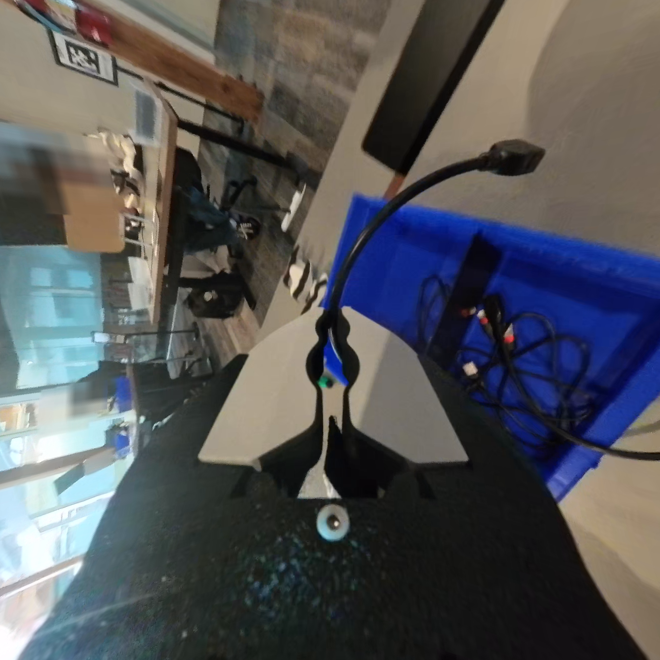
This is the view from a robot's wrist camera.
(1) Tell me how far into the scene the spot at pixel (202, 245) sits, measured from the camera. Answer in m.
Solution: 1.97 m
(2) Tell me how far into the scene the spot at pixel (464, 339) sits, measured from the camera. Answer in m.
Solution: 0.33 m
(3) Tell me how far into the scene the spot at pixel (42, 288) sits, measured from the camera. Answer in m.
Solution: 3.45 m
